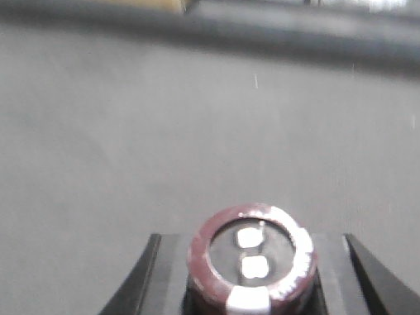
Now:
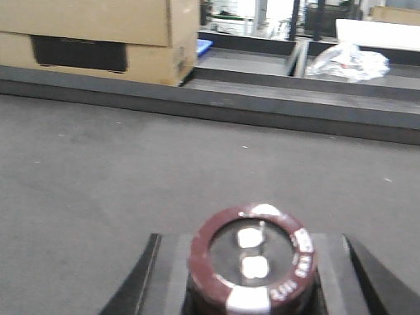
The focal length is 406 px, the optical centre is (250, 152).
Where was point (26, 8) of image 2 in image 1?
out of view
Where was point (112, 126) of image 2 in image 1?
[110, 57]
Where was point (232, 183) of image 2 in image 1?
[243, 123]
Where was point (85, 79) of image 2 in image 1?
[79, 2]
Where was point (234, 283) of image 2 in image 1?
moved
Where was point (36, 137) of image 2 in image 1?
[29, 68]
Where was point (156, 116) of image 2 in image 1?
[159, 46]
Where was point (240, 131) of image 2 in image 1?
[251, 64]
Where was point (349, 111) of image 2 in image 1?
[373, 43]
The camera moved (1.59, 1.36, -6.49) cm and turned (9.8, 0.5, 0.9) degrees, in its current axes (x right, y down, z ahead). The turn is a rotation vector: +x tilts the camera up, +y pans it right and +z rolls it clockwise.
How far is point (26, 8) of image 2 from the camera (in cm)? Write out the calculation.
Match in image 1: out of view, so can't triangulate
Depth by eye ≈ 96.9 cm
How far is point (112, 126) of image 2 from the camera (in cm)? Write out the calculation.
Match in image 1: (110, 57)
Lens distortion: small
With the camera's turn undone = (110, 57) rotated by (-9.8, -0.5, -0.9) degrees = (109, 130)
Shift in y = 130 - 126 = 4 px, too small to triangulate
Depth by eye ≈ 95.4 cm
